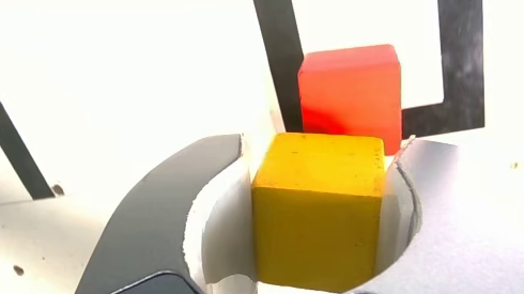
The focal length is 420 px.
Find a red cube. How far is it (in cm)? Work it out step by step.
Position in the image: (349, 84)
Edges: (301, 101), (400, 99)
Span in the image = √((400 - 301)² + (101 - 99)²) = 99 px
Physical span ≈ 3.9 cm
Depth = focal length × physical span / span in the image = 420 × 3.9 / 99 = 16.5 cm
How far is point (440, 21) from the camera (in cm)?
18.3
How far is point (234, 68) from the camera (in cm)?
21.4
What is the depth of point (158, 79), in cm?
22.6
